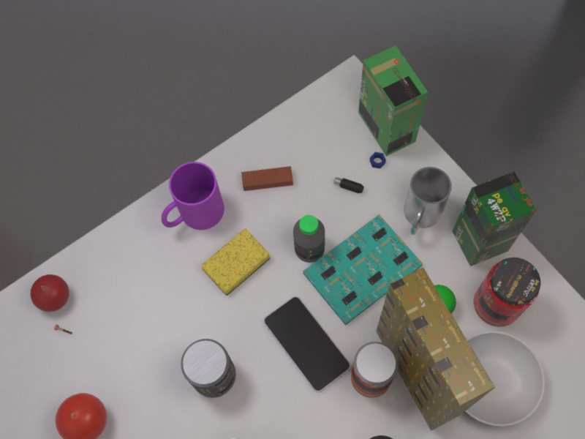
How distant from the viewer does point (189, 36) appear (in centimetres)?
233.9

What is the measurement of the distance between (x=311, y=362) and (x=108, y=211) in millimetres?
1065

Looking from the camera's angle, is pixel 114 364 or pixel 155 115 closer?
pixel 114 364

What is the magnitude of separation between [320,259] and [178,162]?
972 millimetres

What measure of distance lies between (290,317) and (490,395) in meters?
0.35

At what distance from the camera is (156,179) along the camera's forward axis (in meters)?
2.16

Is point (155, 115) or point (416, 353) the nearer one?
point (416, 353)

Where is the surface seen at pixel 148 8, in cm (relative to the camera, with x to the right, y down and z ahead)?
(-45.2, -66.0, 238.3)

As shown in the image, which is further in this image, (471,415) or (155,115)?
(155,115)

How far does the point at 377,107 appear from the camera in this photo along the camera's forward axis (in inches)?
51.69

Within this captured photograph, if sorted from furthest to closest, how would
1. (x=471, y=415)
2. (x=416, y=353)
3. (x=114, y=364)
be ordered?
(x=114, y=364), (x=471, y=415), (x=416, y=353)

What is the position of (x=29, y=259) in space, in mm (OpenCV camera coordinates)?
(-719, 109, 2083)

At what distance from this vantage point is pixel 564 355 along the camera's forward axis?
1.25 metres

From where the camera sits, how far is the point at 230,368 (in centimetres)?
117.8

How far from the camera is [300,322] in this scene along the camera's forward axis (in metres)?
1.28

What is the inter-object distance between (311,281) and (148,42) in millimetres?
1311

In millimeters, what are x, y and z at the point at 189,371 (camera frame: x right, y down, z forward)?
(-156, 229, 1150)

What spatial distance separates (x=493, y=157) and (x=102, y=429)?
4.545 ft

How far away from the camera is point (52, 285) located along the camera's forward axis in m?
1.26

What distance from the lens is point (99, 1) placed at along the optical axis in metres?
2.40

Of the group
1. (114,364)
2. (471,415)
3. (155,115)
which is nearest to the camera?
(471,415)

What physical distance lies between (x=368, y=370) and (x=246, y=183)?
1.378 ft

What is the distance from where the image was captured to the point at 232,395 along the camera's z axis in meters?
1.24
